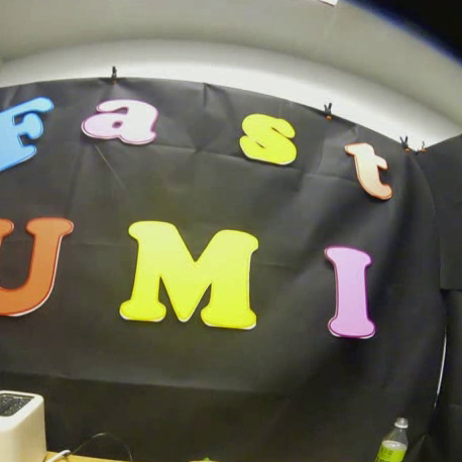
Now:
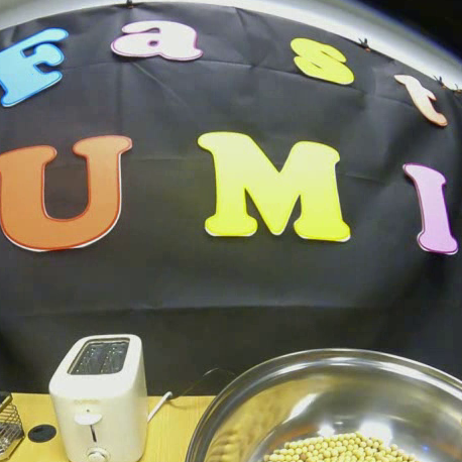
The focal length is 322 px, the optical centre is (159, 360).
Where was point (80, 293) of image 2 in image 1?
[8, 354]
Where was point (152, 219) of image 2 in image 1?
[77, 298]
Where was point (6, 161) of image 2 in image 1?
out of view
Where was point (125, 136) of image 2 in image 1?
[69, 220]
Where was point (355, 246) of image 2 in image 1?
[261, 333]
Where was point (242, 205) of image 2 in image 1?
[155, 292]
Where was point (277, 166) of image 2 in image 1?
[194, 256]
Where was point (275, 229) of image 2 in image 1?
[182, 316]
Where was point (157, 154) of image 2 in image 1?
[93, 239]
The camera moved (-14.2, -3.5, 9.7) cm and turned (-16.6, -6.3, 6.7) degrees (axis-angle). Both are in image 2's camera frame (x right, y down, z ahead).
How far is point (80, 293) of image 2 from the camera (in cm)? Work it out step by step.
In image 1: (8, 354)
Lens distortion: too large to triangulate
Depth ~ 67.9 cm
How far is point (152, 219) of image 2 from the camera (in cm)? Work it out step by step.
In image 1: (77, 298)
Lens distortion: too large to triangulate
Depth ~ 62.5 cm
